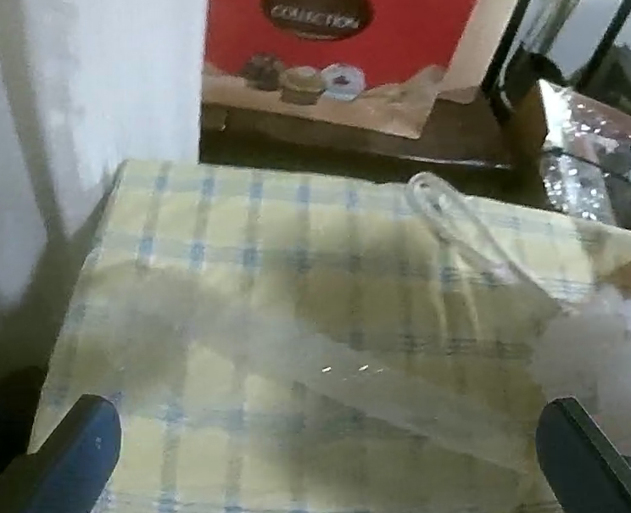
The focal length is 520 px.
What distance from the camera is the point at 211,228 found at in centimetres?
29.4

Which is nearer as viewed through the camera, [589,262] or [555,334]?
[555,334]

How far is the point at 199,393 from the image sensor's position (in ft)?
0.780

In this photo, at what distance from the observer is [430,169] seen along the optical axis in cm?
64.1

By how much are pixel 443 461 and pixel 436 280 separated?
0.349ft

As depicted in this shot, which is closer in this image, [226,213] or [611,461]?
[611,461]

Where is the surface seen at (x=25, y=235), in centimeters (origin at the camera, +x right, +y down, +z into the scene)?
(-21.0, -1.5, 33.9)

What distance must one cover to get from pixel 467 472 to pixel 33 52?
0.969 ft

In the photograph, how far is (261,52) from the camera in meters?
0.547

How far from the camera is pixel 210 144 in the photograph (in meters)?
0.601

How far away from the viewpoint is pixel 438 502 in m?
0.224

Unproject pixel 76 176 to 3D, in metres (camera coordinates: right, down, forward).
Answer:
(-0.142, -0.047, 0.287)

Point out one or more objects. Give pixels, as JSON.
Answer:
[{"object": "clear plastic sleeve", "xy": [391, 380]}]

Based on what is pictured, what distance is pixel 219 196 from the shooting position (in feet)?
1.007

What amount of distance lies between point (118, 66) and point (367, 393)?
0.239 m

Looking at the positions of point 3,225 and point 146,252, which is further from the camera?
point 3,225

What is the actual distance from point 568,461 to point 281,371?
0.572 feet

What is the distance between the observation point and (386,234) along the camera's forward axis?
0.310m
